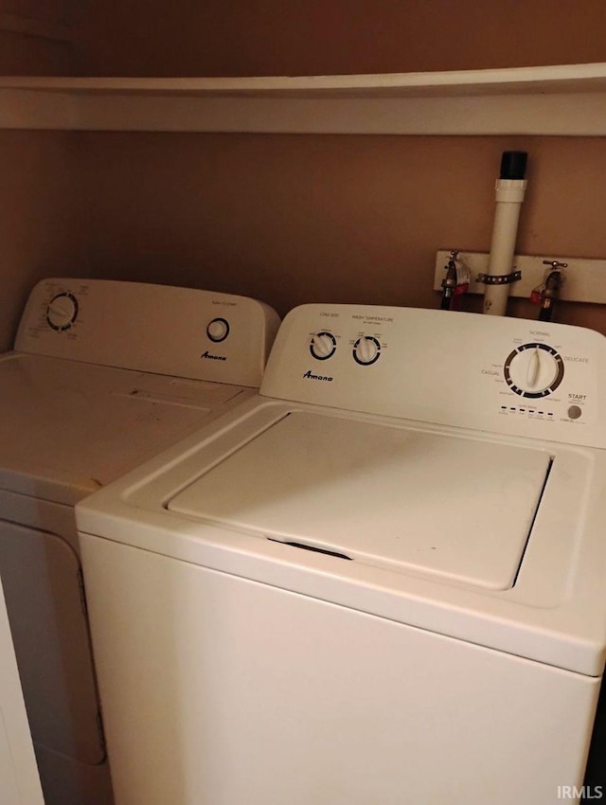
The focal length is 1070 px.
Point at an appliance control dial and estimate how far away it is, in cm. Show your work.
Location: (534, 370)
Edges: (505, 375), (563, 365)
Size in the image = √((563 - 505)² + (375 - 365)²) = 59 px
Actual size ≈ 10.5 cm
Depth = focal length × actual size / size in the image = 1070 × 10.5 / 59 = 190.4 cm
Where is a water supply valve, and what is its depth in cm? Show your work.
Location: (548, 289)
Edges: (540, 320), (556, 259)
Size in the image = √((556 - 540)² + (320 - 259)²) = 63 px
Actual size ≈ 12.2 cm
Depth = focal length × actual size / size in the image = 1070 × 12.2 / 63 = 207.2 cm
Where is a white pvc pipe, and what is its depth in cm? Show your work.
Location: (503, 241)
Edges: (493, 314), (512, 179)
Size in the image = √((512 - 493)² + (314 - 179)²) = 136 px
Actual size ≈ 26.4 cm
Depth = focal length × actual size / size in the image = 1070 × 26.4 / 136 = 207.7 cm
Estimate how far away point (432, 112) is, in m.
2.083
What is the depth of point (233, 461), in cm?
181.7
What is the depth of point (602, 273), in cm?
204.7
